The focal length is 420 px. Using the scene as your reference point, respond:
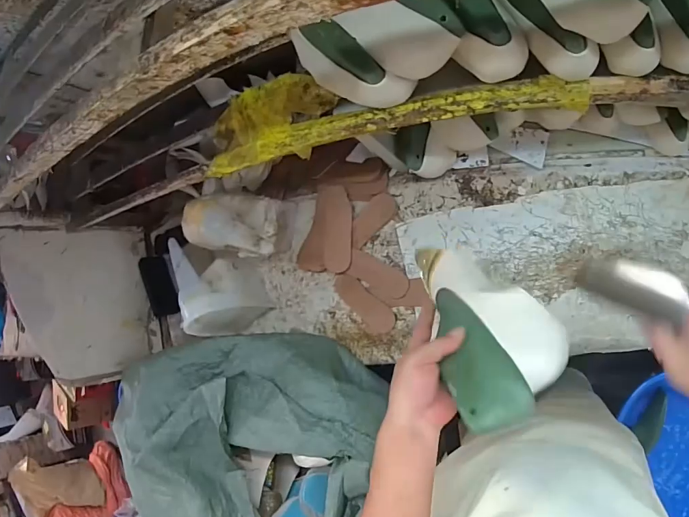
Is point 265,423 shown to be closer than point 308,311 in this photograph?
Yes

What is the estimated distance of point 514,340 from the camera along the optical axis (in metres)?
0.392

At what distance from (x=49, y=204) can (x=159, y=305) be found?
1.280 feet

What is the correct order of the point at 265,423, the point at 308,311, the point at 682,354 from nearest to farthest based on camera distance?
the point at 682,354 → the point at 265,423 → the point at 308,311

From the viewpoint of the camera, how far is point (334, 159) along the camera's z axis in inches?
31.50

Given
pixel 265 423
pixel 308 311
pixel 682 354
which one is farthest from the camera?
pixel 308 311

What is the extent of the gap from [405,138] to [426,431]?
0.457 m

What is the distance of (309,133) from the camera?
507mm

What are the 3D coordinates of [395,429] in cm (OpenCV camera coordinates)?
(4.9, 17.2, 39.8)

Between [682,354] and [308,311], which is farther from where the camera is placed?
[308,311]

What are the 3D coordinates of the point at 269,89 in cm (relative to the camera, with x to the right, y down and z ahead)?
(-10.7, -23.0, 53.4)

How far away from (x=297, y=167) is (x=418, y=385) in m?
0.561

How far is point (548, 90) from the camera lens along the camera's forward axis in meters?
0.384

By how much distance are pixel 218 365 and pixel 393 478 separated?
47.2 cm

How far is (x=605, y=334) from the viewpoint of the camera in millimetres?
580

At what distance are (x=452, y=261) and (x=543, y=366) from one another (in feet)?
0.568

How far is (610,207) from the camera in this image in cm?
59.1

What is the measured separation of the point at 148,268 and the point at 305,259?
0.457m

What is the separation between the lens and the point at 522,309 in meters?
0.408

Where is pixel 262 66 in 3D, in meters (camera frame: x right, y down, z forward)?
(-0.182, -0.399, 0.800)

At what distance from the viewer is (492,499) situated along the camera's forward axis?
0.337 m

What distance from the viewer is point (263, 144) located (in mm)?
538
